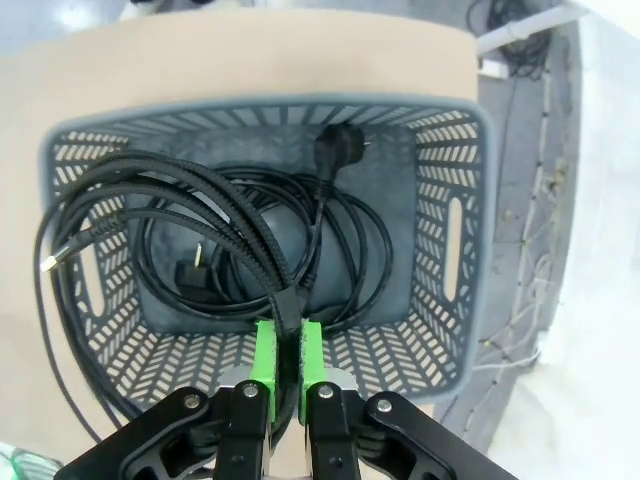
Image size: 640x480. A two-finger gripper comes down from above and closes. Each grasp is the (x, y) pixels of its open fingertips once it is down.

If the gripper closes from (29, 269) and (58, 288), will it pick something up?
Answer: Yes

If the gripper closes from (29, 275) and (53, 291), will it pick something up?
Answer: Yes

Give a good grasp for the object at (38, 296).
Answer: [[27, 280], [54, 293]]

